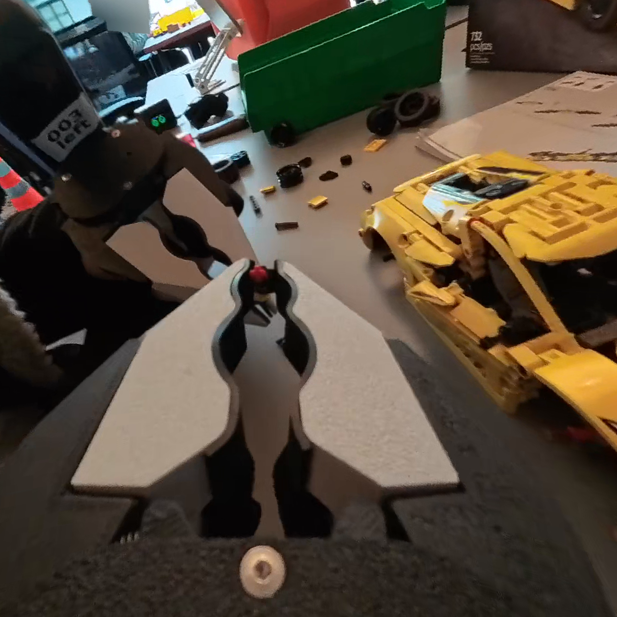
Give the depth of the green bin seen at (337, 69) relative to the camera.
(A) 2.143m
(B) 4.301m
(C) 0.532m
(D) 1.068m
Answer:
(C)
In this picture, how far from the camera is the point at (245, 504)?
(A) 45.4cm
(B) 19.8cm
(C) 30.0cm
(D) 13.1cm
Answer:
(B)
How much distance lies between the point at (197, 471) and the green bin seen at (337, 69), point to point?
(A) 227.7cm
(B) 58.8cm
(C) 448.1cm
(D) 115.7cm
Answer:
(B)
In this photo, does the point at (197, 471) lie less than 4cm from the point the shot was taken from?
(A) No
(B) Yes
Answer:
(A)
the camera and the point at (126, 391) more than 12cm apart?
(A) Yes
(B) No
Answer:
(B)
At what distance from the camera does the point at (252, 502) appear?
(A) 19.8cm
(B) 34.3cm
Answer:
(A)
